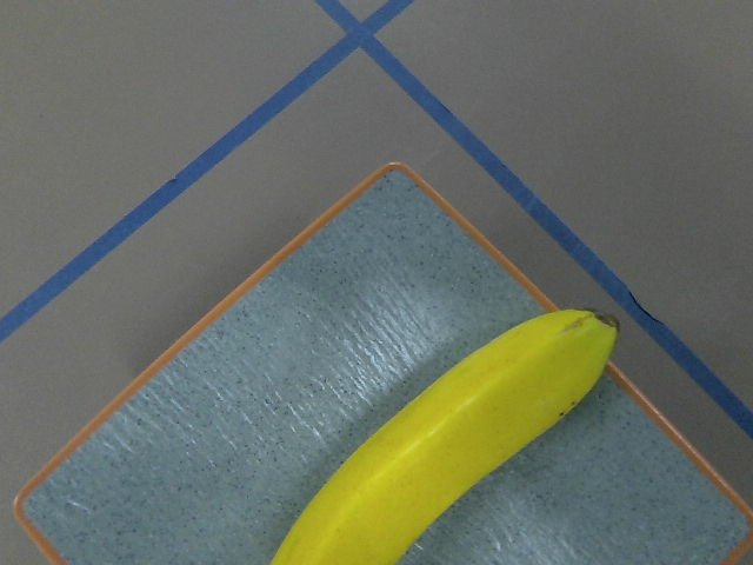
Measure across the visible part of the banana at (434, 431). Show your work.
Physical size: about 3.9 cm
Edge pixels: (409, 402), (477, 480)
Apparent size = sqrt((477 - 409)^2 + (480 - 402)^2) = 103 px
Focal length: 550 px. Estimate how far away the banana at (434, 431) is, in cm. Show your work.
Depth = focal length * physical size / apparent size = 550 * 3.9 / 103 = 20.8 cm
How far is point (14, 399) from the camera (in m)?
0.277
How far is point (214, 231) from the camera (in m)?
0.292
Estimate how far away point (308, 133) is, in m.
0.301
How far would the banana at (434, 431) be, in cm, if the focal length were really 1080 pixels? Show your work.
Depth = focal length * physical size / apparent size = 1080 * 3.9 / 103 = 40.9 cm
